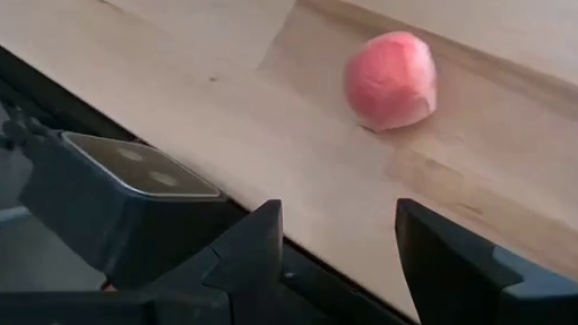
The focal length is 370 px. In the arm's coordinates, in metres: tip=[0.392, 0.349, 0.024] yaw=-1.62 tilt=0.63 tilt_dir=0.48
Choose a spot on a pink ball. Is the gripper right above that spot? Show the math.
Pink ball: pixel (391, 80)
Where the gripper would land: (363, 214)
Error right in the image ~ 0.015 m
Error up in the image ~ 0.041 m
Image right, in the arm's axes = (cos(yaw), sin(yaw)) = (cos(-1.62), sin(-1.62)) = (-0.049, -0.999)
Image up, in the arm's axes = (-sin(yaw), cos(yaw)) = (0.999, -0.049)
Move = error right * image right + error up * image up = 0.015 * (-0.049, -0.999) + 0.041 * (0.999, -0.049) = (0.040, -0.017) m
Goal = tip + move = (0.392, 0.349) + (0.040, -0.017) = (0.432, 0.332) m
Distance to move = sqrt(0.040**2 + (-0.017)**2) = 0.043 m
Lined up (within 0.02 m)? 0.043 >= 0.02, so no
